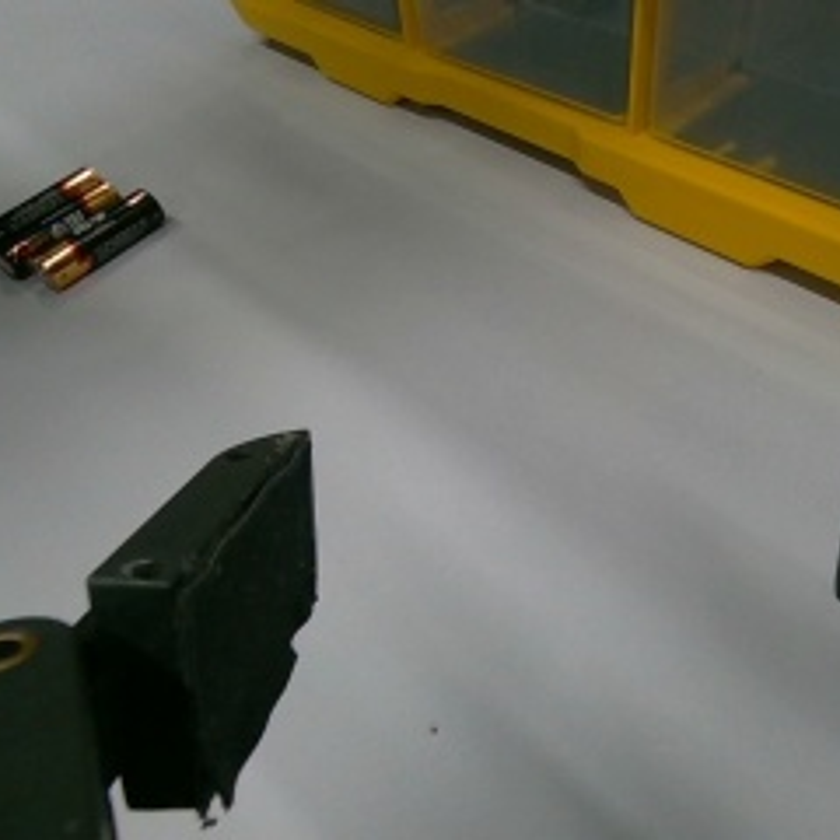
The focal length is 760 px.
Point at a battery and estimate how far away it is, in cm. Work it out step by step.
Location: (134, 218)
Edges: (46, 278), (156, 203)
Size in the image = √((156 - 46)² + (278 - 203)²) = 133 px
Physical size ≈ 4.8 cm
Distance = focal length × physical size / size in the image = 760 × 4.8 / 133 = 27.4 cm
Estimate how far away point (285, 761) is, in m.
0.156
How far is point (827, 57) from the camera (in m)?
0.213
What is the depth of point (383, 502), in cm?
19.8
